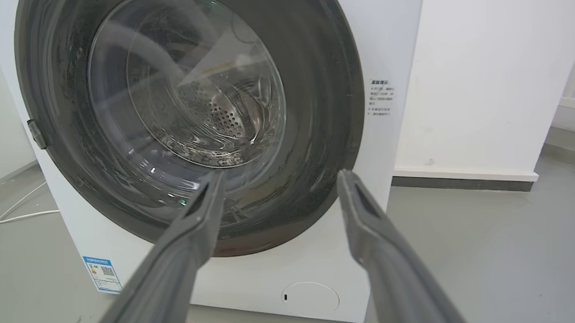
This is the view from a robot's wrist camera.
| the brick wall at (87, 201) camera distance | No brick wall in view. |
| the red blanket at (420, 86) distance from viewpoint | Not in frame. |
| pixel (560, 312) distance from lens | 24.2 inches. |
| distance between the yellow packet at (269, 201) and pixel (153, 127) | Not in view. |
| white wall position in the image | (488, 72) |
